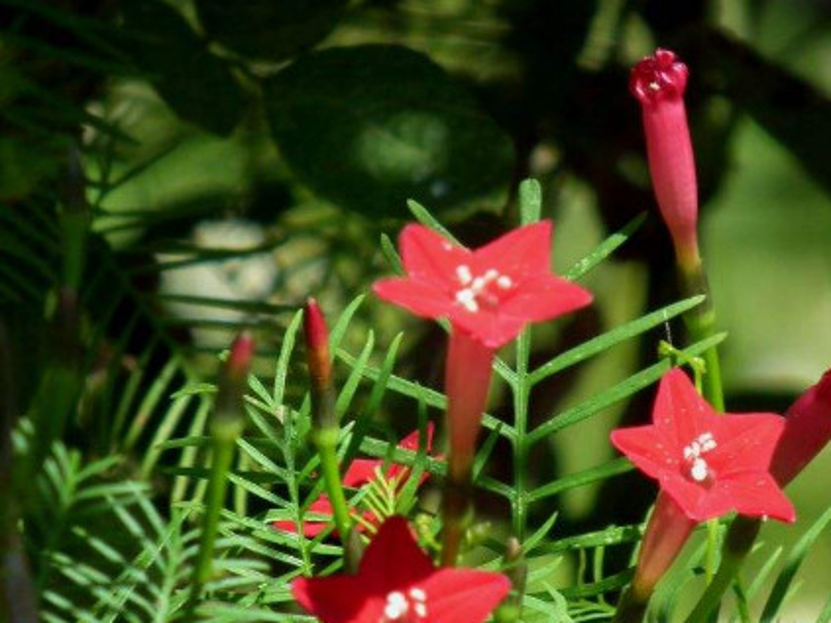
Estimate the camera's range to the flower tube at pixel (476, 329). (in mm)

The flower tube at pixel (476, 329) sits about 247 millimeters away.

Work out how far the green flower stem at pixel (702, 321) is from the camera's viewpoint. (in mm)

It's roughly 292 millimeters from the lens.

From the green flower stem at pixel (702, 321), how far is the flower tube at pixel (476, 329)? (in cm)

I get 5 centimeters.

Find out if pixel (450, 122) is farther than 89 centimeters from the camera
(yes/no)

no

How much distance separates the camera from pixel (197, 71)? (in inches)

It's about 15 inches away.

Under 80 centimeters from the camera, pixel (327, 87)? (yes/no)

yes

